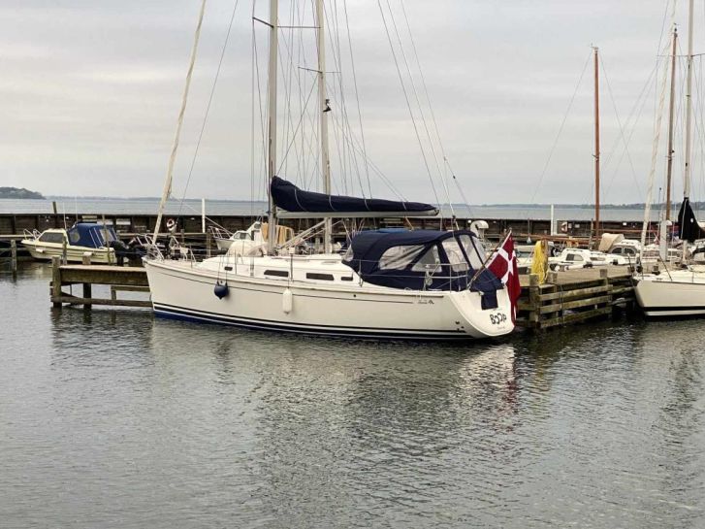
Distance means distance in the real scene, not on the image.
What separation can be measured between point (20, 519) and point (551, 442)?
30.4 ft

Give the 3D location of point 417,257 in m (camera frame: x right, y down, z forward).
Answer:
(1.86, -0.19, 23.82)

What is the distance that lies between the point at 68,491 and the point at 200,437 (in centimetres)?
320

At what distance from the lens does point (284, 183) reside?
88.0ft

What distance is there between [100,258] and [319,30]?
23847mm

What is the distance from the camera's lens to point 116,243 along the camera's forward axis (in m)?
45.2

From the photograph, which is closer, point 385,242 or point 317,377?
point 317,377

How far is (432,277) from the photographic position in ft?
76.7

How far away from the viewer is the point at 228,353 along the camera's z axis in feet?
76.2

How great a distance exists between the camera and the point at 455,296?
23.2 meters

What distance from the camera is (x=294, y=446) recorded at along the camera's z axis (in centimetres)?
1516

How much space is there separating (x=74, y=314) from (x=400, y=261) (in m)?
13.4

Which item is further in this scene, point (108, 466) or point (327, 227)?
point (327, 227)

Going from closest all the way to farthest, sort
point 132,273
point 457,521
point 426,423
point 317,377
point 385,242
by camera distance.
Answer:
point 457,521 < point 426,423 < point 317,377 < point 385,242 < point 132,273

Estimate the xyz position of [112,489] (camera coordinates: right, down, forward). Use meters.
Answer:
(-3.78, 3.53, 13.02)

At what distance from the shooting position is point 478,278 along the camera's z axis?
2394 centimetres

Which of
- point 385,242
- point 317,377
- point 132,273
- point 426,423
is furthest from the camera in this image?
point 132,273

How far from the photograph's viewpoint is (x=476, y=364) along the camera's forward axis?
72.1 ft

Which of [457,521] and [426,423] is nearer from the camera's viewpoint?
[457,521]

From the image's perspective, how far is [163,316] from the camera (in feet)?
94.2

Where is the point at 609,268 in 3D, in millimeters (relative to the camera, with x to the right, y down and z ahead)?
(11081, 167, 36027)

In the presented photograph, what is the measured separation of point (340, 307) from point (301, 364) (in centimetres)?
302

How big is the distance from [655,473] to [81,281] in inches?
910
